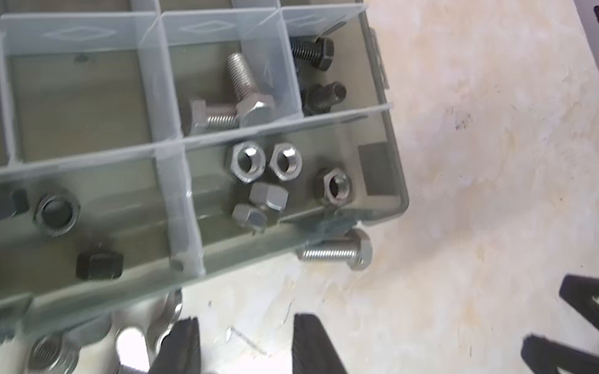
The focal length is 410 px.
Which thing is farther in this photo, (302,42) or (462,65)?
(462,65)

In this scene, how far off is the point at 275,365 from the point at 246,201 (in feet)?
0.32

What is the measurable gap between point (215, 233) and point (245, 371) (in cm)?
8.0

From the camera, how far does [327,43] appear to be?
288mm

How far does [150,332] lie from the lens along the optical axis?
0.760 ft

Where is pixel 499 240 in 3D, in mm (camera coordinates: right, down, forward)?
(175, 40, 414)

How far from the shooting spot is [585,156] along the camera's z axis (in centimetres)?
50.8

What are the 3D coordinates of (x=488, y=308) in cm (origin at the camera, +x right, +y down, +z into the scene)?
(15.6, 9.2, 39.8)

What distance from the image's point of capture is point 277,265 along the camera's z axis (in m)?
0.28

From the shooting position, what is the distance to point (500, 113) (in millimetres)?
434

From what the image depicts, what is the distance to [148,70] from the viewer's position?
22.0 cm

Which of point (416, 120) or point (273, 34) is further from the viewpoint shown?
point (416, 120)

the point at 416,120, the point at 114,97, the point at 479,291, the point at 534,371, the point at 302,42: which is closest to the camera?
the point at 114,97

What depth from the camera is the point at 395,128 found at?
0.35 metres

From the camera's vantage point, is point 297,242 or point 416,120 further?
point 416,120

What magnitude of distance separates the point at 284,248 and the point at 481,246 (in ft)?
0.77

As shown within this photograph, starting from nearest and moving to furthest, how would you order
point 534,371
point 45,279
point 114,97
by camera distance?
1. point 45,279
2. point 114,97
3. point 534,371

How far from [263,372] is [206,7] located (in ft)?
0.74

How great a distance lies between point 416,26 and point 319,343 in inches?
13.70

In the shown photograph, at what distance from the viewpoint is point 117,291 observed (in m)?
0.20

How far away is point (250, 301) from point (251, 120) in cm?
10.9

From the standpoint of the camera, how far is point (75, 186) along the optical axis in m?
0.21

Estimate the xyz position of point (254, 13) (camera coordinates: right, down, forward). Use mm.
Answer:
(-26, -94, 223)
